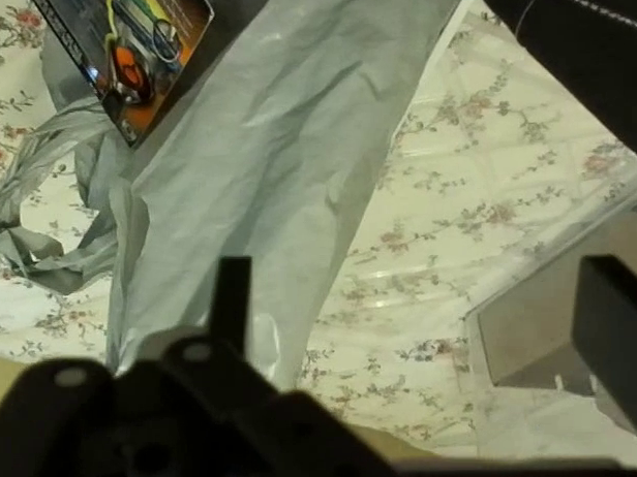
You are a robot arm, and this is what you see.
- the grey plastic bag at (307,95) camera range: 0.36 metres
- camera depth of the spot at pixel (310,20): 0.36 metres
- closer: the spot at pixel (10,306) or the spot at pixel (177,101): The spot at pixel (177,101)
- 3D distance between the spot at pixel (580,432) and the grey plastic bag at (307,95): 0.74 metres
